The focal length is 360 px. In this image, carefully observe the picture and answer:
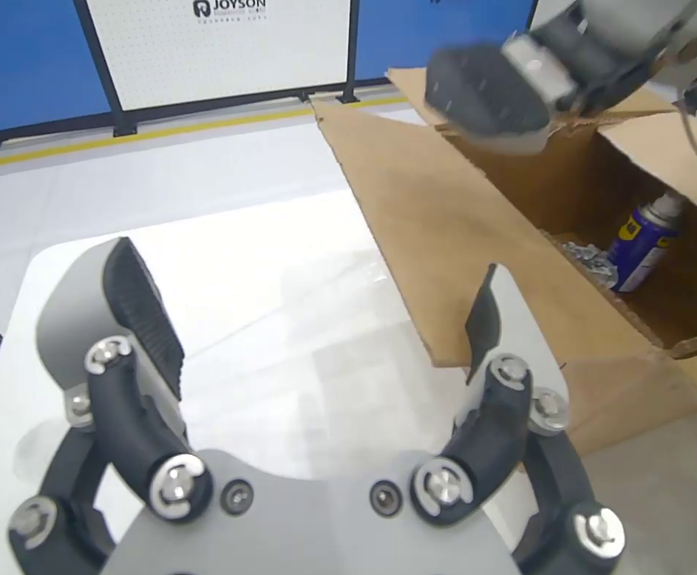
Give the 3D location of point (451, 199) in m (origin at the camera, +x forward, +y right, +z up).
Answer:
(0.222, 0.064, 0.055)

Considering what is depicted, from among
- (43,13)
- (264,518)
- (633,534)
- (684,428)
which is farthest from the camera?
(43,13)

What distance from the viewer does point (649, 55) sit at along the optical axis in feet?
0.391

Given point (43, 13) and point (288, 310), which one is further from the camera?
point (43, 13)

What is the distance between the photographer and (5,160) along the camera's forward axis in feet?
5.345

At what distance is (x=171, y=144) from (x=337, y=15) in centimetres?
127.6

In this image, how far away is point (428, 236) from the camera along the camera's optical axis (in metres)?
0.190

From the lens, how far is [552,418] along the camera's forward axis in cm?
8.6

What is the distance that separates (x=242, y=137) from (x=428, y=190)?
1999mm

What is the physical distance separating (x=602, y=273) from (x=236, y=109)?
236.8 centimetres

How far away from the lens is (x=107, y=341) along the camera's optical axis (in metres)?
0.072

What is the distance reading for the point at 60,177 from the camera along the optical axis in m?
1.561

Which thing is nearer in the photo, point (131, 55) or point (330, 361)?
point (330, 361)

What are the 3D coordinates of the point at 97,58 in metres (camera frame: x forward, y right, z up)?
(1.582, -1.328, 1.210)

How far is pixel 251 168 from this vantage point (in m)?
1.727

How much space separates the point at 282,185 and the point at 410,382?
149.2 centimetres

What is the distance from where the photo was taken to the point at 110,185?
5.103 ft

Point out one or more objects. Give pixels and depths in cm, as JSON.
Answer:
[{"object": "blue spray can", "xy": [645, 239], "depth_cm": 35.1}]
